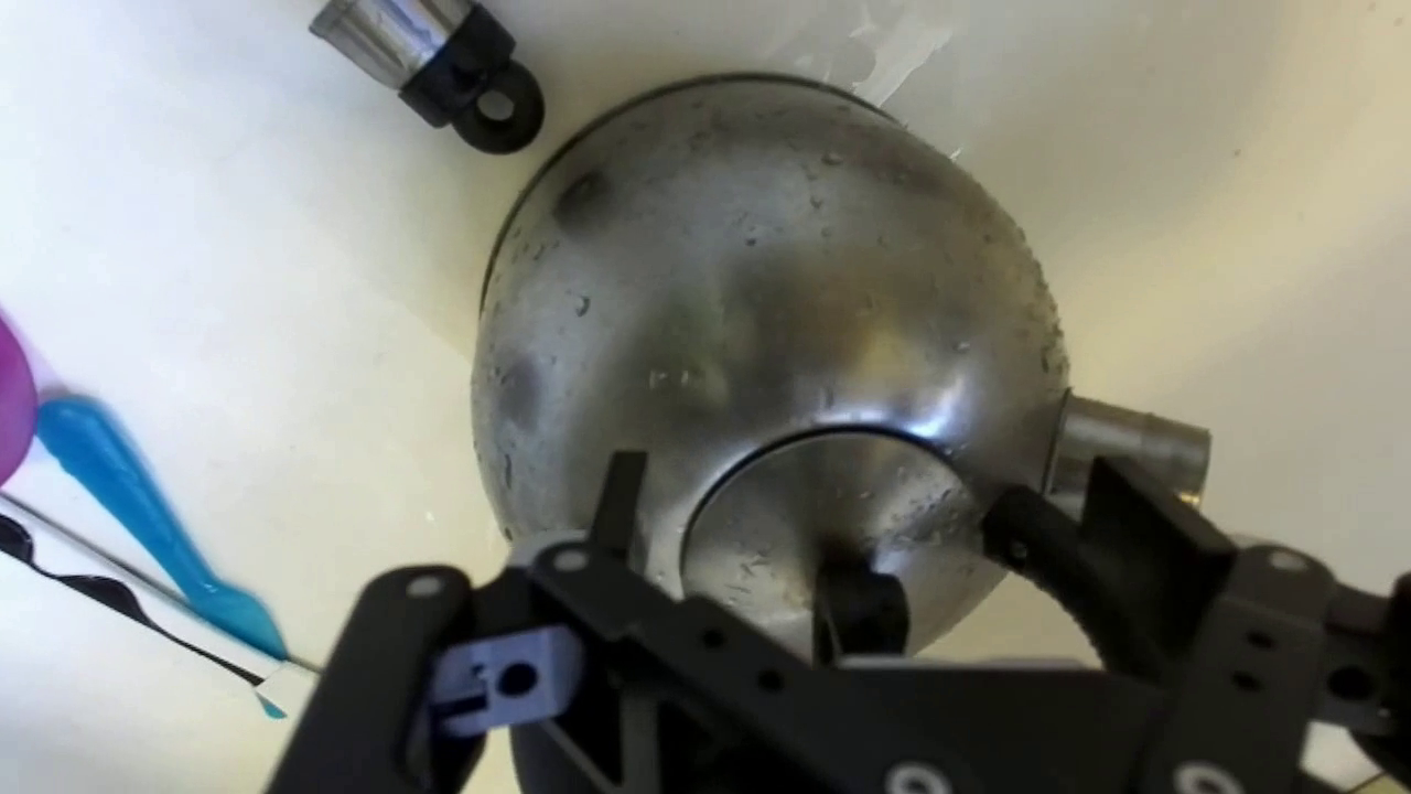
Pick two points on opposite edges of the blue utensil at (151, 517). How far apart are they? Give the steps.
Real size ≈ 13.5 cm
Opposite edges: (51, 399), (268, 655)
Size in the image = sqrt((268 - 51)^2 + (655 - 399)^2) = 336 px
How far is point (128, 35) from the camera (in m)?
0.23
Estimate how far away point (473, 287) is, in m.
0.29
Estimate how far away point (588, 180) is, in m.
0.21
